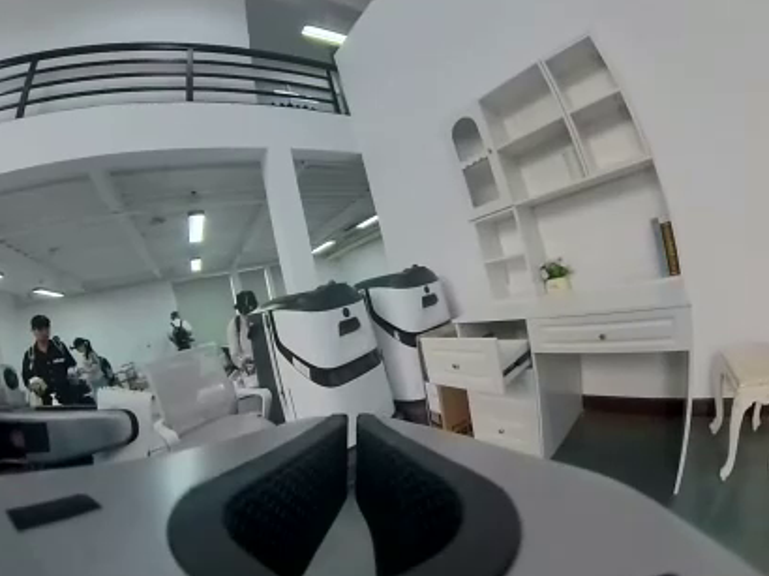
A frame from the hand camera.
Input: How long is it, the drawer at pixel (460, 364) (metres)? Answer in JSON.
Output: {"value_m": 0.42}
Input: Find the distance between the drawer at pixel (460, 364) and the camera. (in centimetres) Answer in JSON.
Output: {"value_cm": 107}
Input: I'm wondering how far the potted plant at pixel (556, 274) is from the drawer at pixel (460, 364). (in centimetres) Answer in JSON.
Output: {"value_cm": 79}
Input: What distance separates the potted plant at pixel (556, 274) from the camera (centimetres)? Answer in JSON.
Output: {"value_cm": 133}
